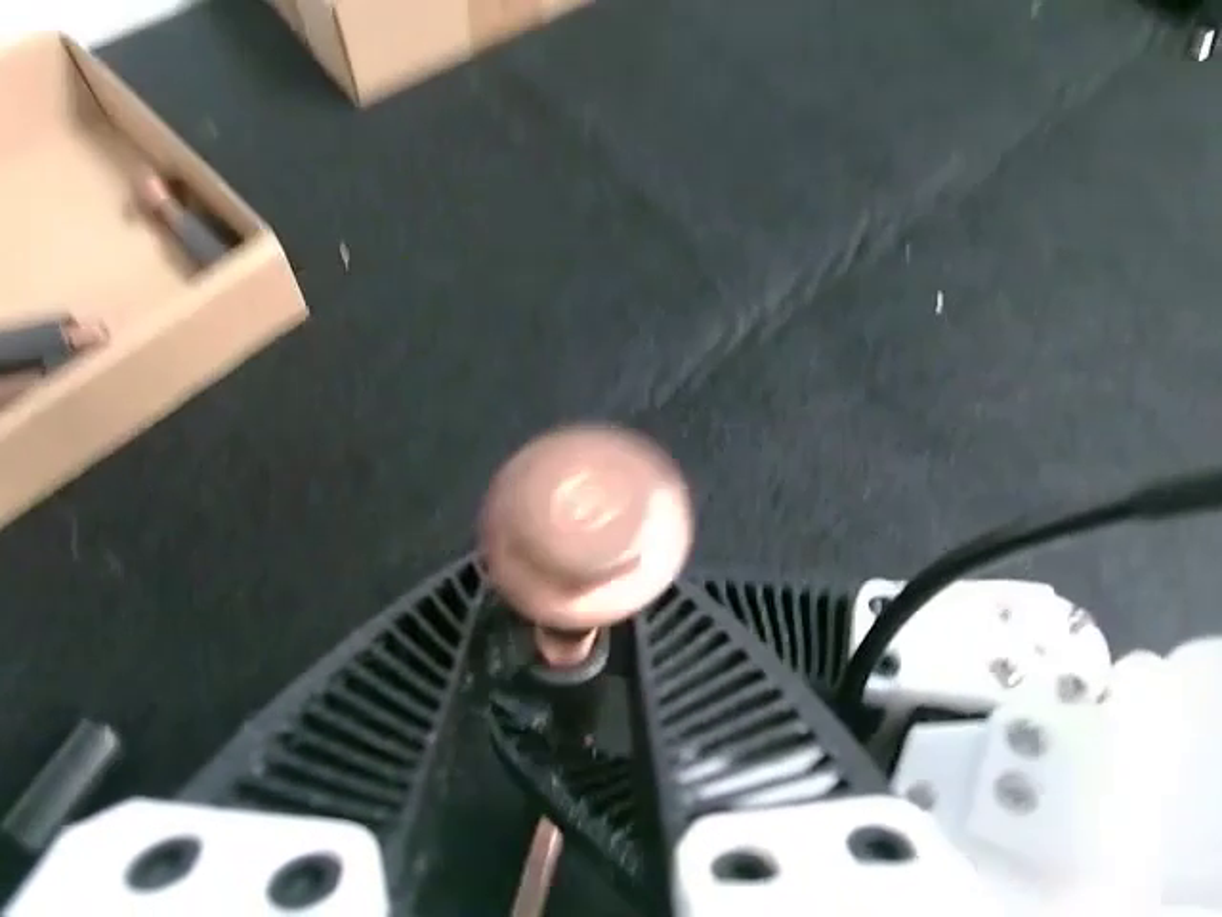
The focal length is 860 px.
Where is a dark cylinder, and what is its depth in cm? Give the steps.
Pixel: (56, 786)
Endpoints: (43, 769), (83, 801)
Size in pixels = sqrt((83 - 43)**2 + (801 - 769)**2) = 51 px
Actual size ~ 1.5 cm
Distance from the camera = focal length * actual size / size in pixels = 860 * 1.5 / 51 = 25.3 cm
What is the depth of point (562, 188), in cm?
37.8
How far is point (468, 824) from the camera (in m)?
0.26
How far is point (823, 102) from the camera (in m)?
0.41
